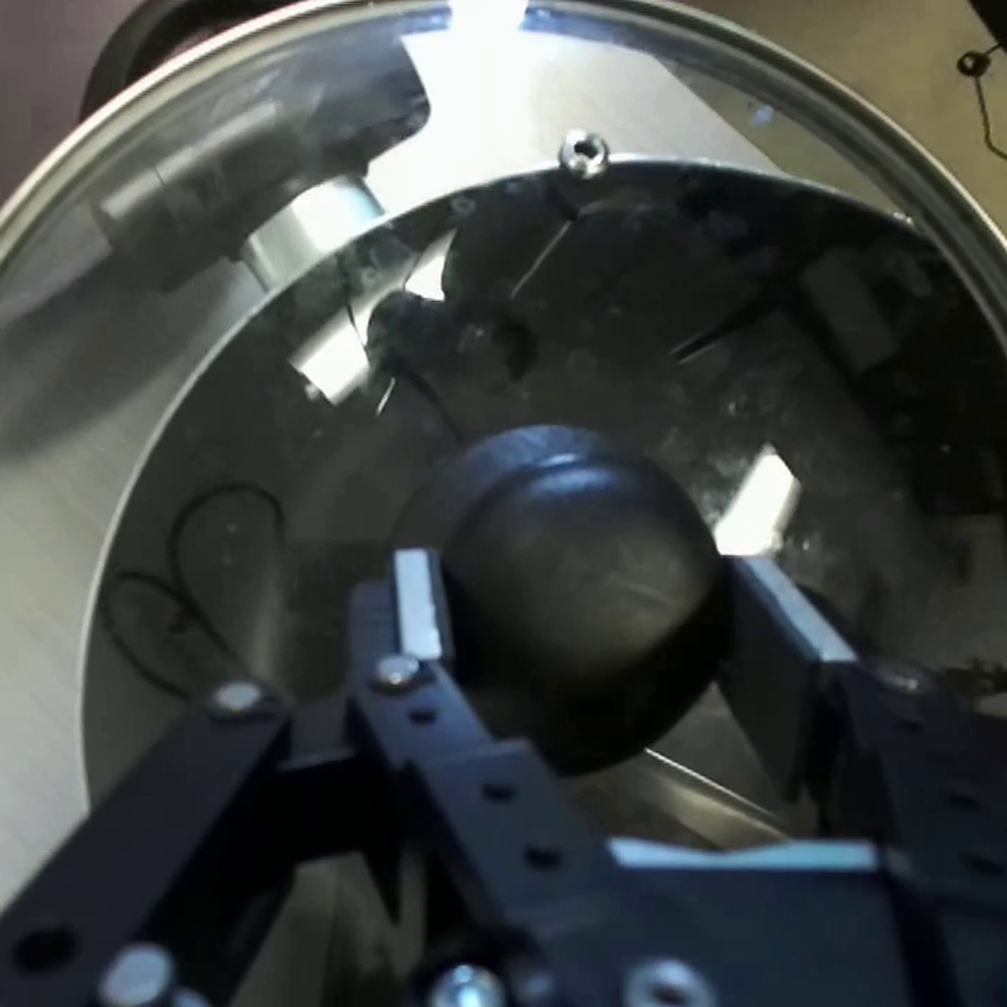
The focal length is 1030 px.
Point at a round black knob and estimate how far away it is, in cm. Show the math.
Location: (564, 529)
Endpoints: (508, 432), (645, 745)
Span in pixels = √((645 − 508)² + (745 − 432)²) = 342 px
True span ≈ 5.5 cm
Distance = focal length × true span / span in pixels = 1030 × 5.5 / 342 = 16.6 cm
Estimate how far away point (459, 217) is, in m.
0.217
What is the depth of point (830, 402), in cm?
21.8
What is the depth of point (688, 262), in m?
0.217
